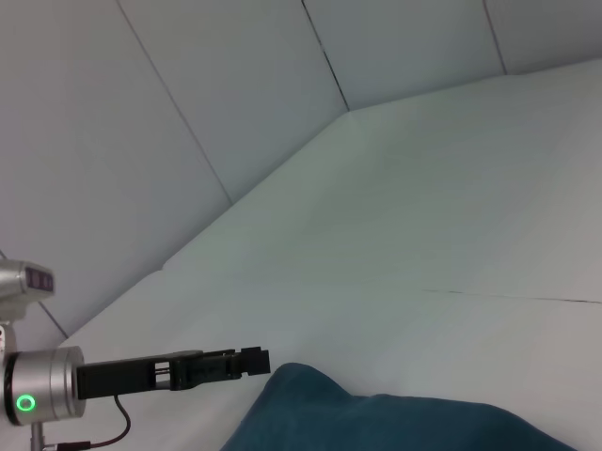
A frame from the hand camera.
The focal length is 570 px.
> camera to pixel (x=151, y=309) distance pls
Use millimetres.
835 mm
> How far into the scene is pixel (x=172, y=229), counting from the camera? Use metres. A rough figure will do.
1.04 m
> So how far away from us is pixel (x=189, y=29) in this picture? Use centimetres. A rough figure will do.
104 cm
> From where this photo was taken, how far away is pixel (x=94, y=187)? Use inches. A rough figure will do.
37 in
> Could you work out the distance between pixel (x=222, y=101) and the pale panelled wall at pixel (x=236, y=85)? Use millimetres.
46 mm
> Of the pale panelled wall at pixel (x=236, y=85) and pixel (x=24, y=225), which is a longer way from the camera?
The pale panelled wall at pixel (x=236, y=85)
